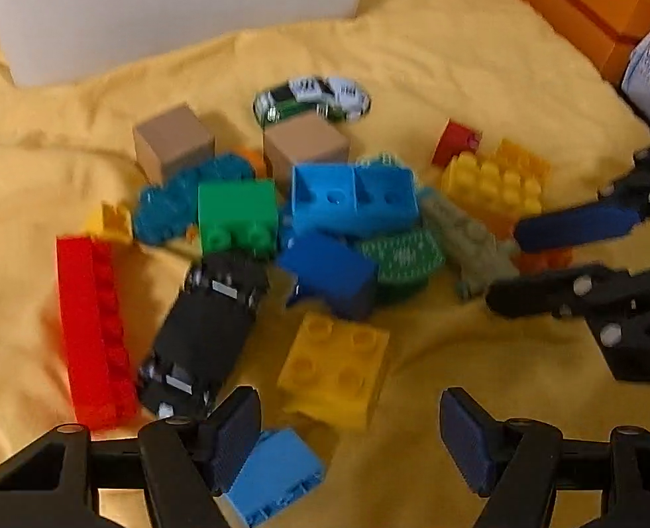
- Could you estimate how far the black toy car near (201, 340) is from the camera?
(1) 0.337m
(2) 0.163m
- 2
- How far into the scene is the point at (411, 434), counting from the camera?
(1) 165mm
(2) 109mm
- 1
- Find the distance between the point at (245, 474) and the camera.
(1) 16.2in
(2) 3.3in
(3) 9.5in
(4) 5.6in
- 4
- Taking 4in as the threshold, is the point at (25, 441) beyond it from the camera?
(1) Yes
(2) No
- 1
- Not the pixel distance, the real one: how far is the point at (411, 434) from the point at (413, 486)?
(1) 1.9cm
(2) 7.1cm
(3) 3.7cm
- 1
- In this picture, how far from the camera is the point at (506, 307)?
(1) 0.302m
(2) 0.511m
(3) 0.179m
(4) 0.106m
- 3
